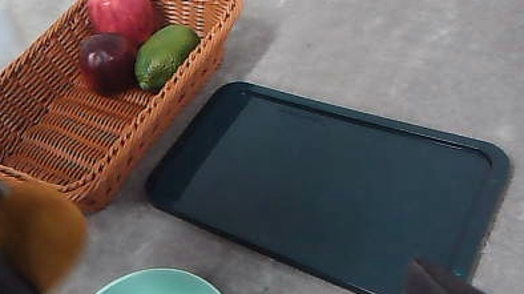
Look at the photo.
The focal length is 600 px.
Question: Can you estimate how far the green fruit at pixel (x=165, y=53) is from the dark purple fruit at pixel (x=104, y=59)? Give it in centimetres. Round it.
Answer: approx. 6cm

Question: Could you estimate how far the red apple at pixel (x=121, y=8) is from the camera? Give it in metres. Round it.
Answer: approx. 0.62m

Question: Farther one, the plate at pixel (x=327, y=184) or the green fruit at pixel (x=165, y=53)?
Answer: the green fruit

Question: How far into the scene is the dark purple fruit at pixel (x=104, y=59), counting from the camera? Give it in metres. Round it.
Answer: approx. 0.59m

